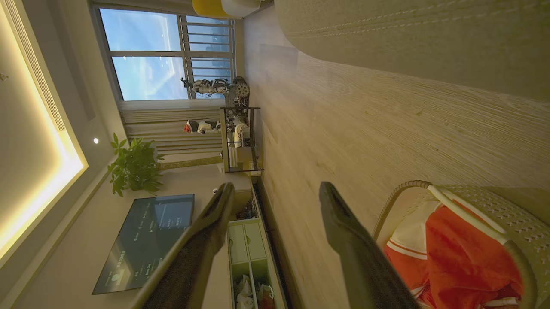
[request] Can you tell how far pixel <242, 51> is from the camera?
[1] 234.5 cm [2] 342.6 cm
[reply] 2
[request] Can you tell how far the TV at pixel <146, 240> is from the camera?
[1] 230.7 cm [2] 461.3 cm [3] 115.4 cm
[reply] 1
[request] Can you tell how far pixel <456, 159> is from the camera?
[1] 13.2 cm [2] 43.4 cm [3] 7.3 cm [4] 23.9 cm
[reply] 2
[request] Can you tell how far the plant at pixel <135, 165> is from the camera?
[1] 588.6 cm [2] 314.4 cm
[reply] 2
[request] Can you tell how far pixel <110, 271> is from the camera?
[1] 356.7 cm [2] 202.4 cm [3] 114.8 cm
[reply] 2
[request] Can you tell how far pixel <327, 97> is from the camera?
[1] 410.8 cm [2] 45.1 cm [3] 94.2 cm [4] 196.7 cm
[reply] 3
